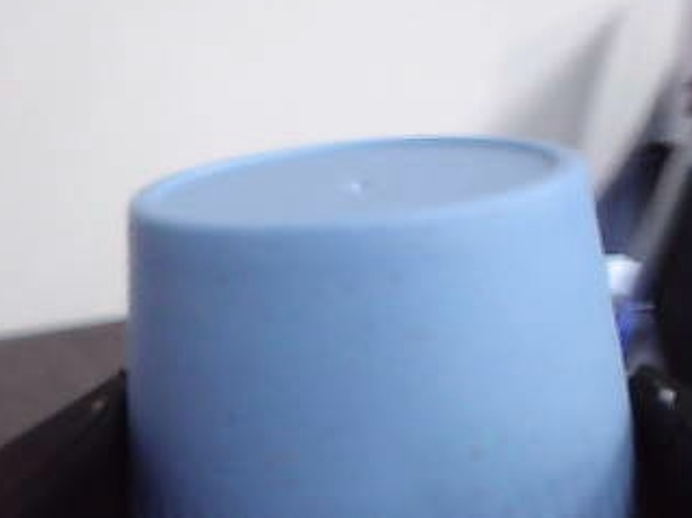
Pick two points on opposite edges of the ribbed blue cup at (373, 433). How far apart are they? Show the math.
Actual size ≈ 5.7 cm
Endpoints: (130, 439), (633, 427)
Apparent size = √((633 − 130)² + (439 − 427)²) = 503 px
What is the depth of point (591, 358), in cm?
10.5
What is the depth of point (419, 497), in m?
0.093
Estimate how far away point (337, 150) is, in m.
0.127
